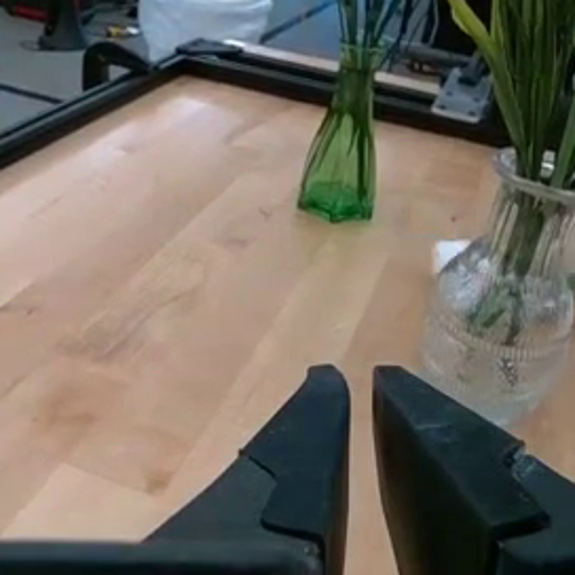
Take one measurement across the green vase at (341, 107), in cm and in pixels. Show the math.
Real size ~ 12.7 cm
Edge pixels: (336, 221), (344, 45)
Apparent size = sqrt((344 - 336)**2 + (221 - 45)**2) = 176 px
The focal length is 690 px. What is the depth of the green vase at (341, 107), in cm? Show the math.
Depth = focal length * real size / apparent size = 690 * 12.7 / 176 = 49.8 cm
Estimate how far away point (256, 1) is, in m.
2.412
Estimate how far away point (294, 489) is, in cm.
6.7
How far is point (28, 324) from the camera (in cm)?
37.8
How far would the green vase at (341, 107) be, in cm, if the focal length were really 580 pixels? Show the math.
Depth = focal length * real size / apparent size = 580 * 12.7 / 176 = 41.9 cm
